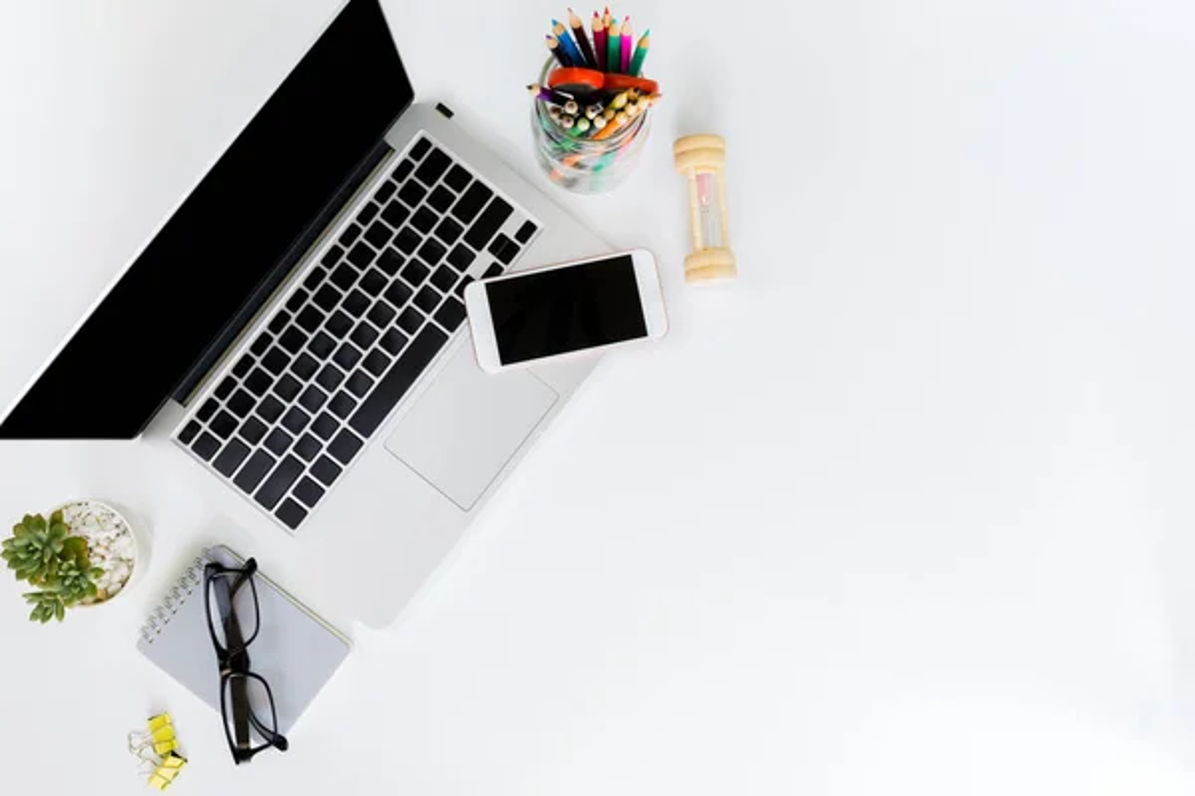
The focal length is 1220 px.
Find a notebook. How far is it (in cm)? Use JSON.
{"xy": [271, 651], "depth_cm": 86.0}
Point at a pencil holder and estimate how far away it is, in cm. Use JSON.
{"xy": [586, 152], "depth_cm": 81.1}
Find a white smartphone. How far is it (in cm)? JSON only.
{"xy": [566, 309], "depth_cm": 86.9}
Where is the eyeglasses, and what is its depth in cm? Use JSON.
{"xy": [236, 661], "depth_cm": 84.7}
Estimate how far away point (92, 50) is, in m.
0.85
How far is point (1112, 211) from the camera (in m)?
0.89
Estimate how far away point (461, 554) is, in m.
0.87
